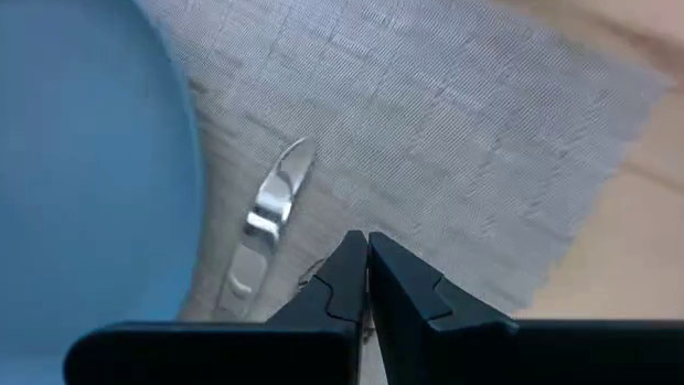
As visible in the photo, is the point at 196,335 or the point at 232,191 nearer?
the point at 196,335

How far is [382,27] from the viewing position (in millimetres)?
157

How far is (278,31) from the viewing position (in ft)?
0.557

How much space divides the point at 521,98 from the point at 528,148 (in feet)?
0.066

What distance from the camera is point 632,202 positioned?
0.444 ft

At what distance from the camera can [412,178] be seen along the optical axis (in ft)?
0.511

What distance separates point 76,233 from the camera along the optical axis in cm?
20.6

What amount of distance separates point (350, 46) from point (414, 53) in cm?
2.9

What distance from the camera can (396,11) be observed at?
155 mm

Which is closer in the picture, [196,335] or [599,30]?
[196,335]

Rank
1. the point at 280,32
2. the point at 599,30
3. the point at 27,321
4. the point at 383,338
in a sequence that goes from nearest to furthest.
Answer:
the point at 383,338
the point at 599,30
the point at 280,32
the point at 27,321

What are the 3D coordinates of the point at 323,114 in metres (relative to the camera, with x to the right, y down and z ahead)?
(-0.008, -0.036, 0.165)

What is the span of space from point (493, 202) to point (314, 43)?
10.6cm

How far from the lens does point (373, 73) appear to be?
0.159 m

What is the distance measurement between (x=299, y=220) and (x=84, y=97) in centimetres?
14.6

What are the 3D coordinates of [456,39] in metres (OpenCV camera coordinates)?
(0.048, -0.064, 0.149)

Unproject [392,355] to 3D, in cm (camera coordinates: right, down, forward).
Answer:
(1.1, 3.6, 7.9)

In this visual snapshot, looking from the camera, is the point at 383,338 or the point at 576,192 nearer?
the point at 383,338

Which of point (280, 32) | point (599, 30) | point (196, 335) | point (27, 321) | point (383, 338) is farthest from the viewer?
point (27, 321)

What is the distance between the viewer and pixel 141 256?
0.640 feet

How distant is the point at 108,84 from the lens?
196mm

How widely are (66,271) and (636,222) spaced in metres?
0.286

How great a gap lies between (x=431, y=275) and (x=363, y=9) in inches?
5.11
